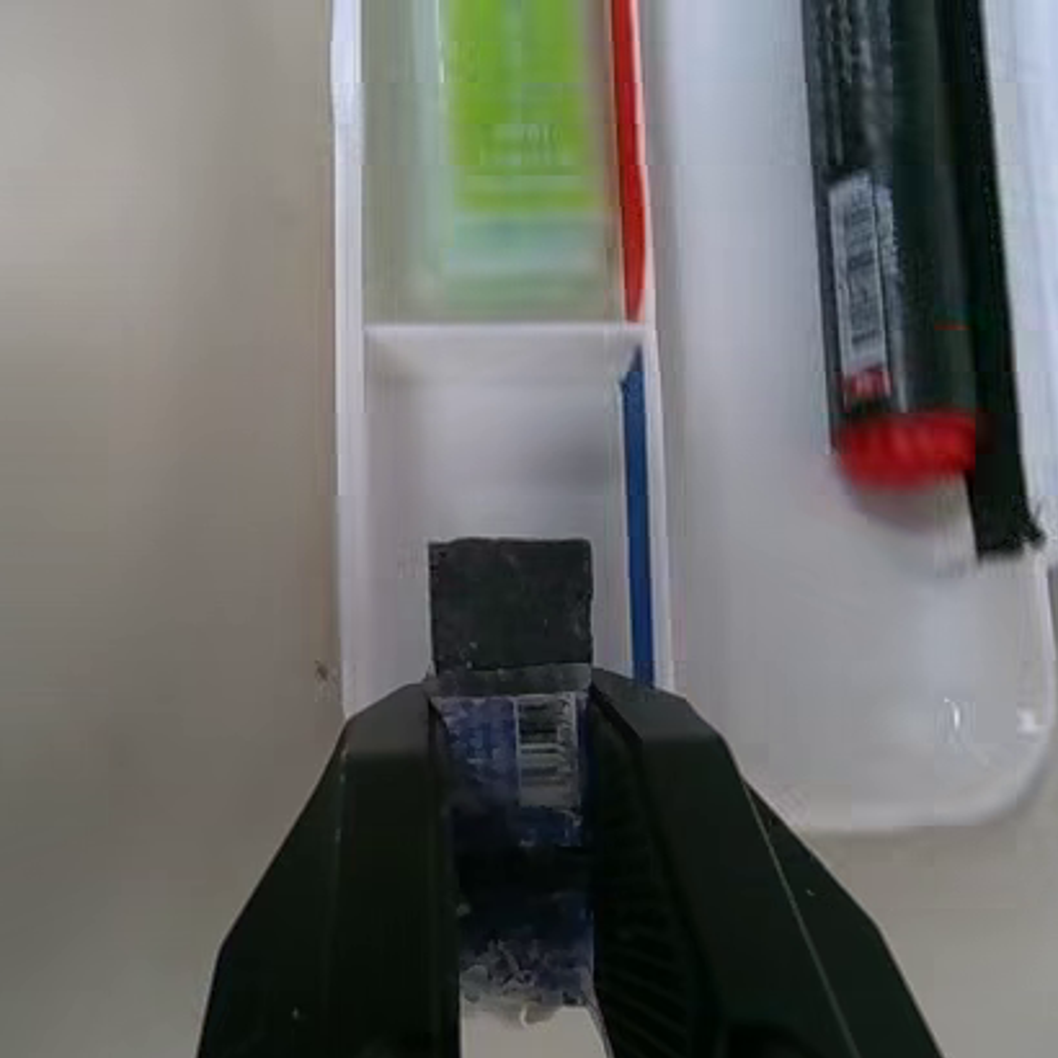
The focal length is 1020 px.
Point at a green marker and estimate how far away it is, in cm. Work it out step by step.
Position in the image: (517, 218)
Opposite edges: (421, 158), (610, 158)
Size in the image = 610 - 421 = 189 px
True size ~ 2.4 cm
Depth = focal length * true size / size in the image = 1020 * 2.4 / 189 = 13.0 cm
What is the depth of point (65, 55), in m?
0.141
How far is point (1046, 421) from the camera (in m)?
0.128
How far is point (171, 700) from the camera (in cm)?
12.9
